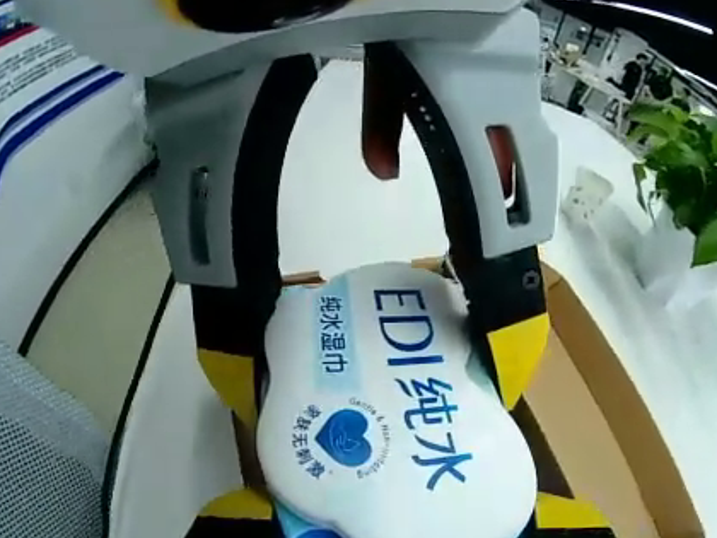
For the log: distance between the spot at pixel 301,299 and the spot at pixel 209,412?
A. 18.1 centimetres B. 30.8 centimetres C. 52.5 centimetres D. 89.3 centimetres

A.

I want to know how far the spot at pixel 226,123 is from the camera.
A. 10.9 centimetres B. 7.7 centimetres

B.

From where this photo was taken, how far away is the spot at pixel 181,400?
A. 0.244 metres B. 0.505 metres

A.

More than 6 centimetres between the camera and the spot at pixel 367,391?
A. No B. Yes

B.

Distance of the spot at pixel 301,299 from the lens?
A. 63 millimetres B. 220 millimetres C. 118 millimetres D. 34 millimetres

C.

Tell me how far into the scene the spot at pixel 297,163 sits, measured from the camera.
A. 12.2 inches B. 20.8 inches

B.

